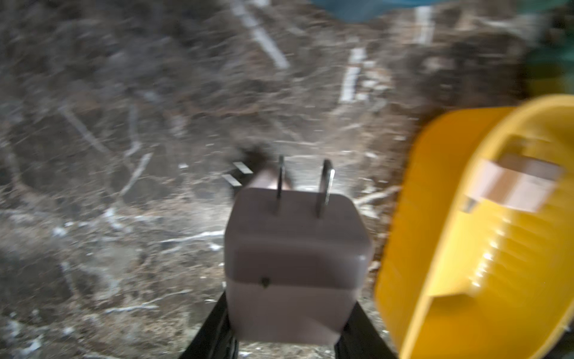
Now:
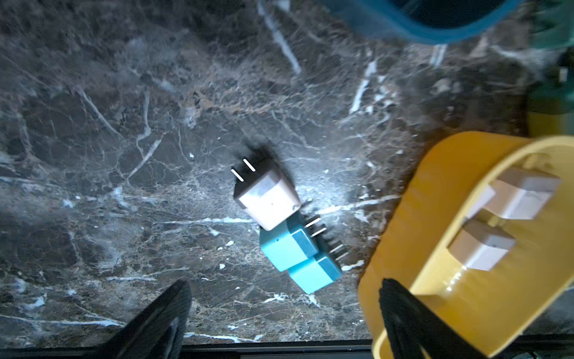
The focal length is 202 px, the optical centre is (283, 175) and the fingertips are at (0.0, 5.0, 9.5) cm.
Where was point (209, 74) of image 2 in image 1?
[193, 79]
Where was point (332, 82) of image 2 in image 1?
[320, 73]
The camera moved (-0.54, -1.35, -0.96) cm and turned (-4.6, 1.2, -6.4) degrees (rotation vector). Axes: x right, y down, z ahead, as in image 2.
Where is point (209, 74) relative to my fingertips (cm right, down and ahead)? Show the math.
Match in image 1: (193, 79)
Lens distortion: small
Without the rotation = (193, 79) rotated by (4.6, -1.2, 6.4) degrees = (197, 47)
Parallax in y = 47 - 74 = -27 px
Pixels from centre = 47 - 175 = -128 px
Depth = (focal length · move down - pixels from centre · move ahead) / parallax = (202 · (-1.35) - (-128) · (-0.96)) / (-27) = (-272.7 - 122.88) / (-27) = -395.58 / (-27) = 14.7 cm
Right of the camera ≈ -5.4 cm
Down from the camera ≈ -6.9 cm
Offset = (right, down, depth) - fingertips = (-5.4, -6.9, 14.7) - (0.0, 5.0, 9.5) = (-5.4, -11.9, 5.2) cm
Between the fingers? no
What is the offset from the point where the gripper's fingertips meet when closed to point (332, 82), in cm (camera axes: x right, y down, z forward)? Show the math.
Match in image 1: (320, 73)
Lens distortion: small
Without the rotation = (320, 73) rotated by (4.6, -1.2, 6.4) degrees = (330, 57)
Parallax in y = 57 - 82 = -25 px
Pixels from centre = 57 - 175 = -118 px
Depth = (focal length · move down - pixels from centre · move ahead) / parallax = (202 · (-1.35) - (-118) · (-0.96)) / (-25) = (-272.7 - 113.28) / (-25) = -385.98 / (-25) = 15.4 cm
Right of the camera ≈ 3.8 cm
Down from the camera ≈ -6.7 cm
Offset = (right, down, depth) - fingertips = (3.8, -6.7, 15.4) - (0.0, 5.0, 9.5) = (3.8, -11.7, 5.9) cm
Between the fingers? no
